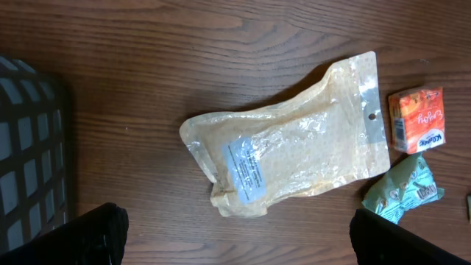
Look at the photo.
With pixel rows counted downward from the top edge, which has the smaller row number, the small orange packet at (416, 104) or the teal packet at (405, 190)? Format: JSON

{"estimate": "the small orange packet"}

If this picture were rotated 90 degrees clockwise, which of the small orange packet at (416, 104) or the teal packet at (405, 190) would be further left? Format: JSON

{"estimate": "the teal packet"}

